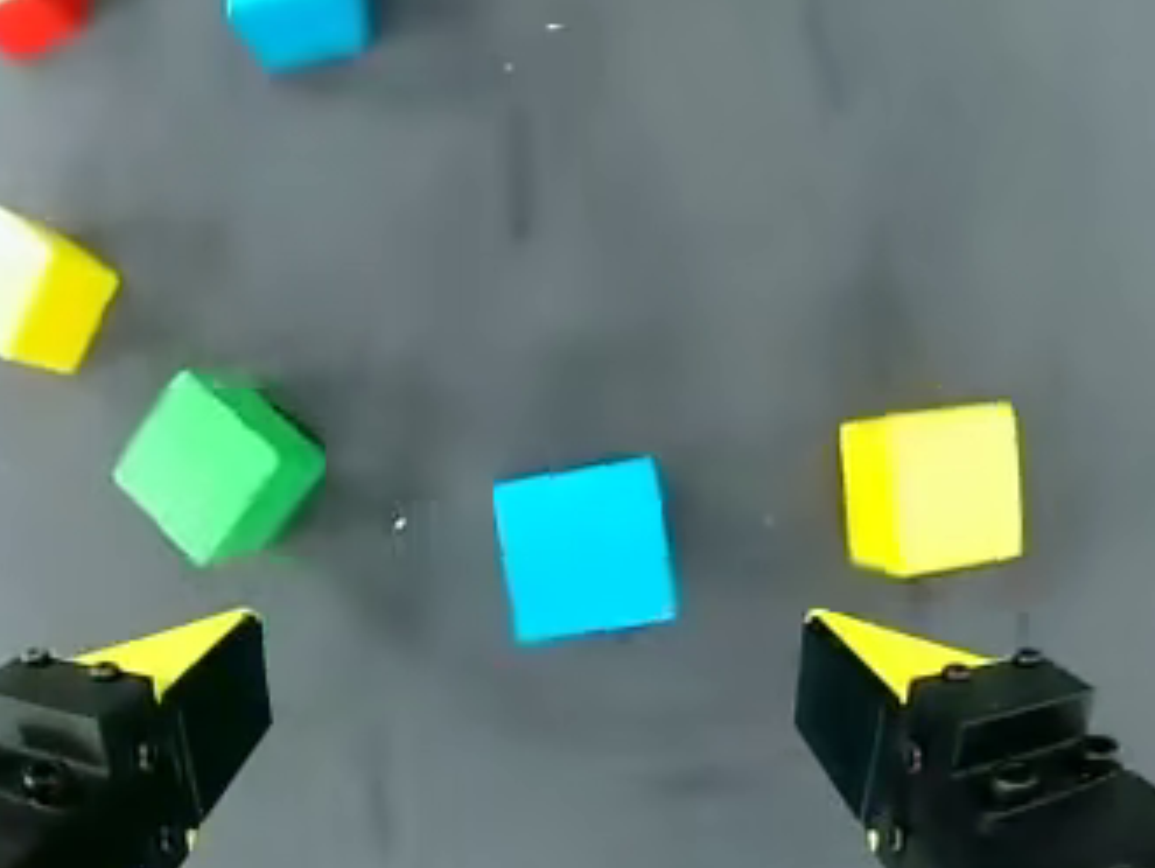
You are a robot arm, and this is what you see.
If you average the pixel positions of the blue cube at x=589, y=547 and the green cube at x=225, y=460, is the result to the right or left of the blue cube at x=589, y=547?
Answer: left
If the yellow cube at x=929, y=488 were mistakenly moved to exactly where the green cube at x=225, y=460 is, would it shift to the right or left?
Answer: left
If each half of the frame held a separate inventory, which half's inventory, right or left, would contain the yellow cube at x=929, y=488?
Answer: right
